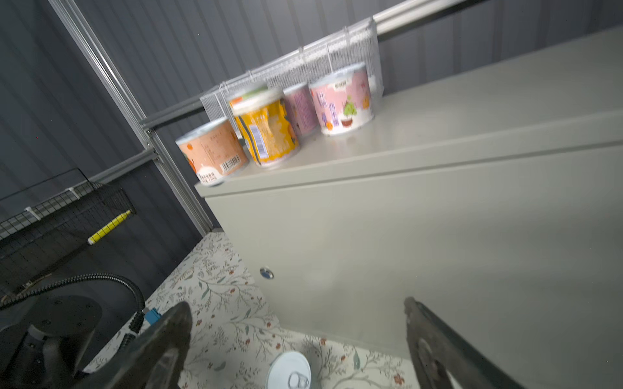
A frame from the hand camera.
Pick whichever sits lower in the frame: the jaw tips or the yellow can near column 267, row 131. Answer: The jaw tips
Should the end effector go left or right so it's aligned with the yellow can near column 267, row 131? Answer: Left
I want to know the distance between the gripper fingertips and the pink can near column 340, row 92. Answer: About 233 millimetres
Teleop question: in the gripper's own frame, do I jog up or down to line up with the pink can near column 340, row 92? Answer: Up
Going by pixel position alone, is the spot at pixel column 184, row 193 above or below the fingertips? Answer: Above
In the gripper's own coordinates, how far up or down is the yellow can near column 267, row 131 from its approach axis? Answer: 30 millimetres up
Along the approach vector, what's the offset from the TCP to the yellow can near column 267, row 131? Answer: About 193 millimetres
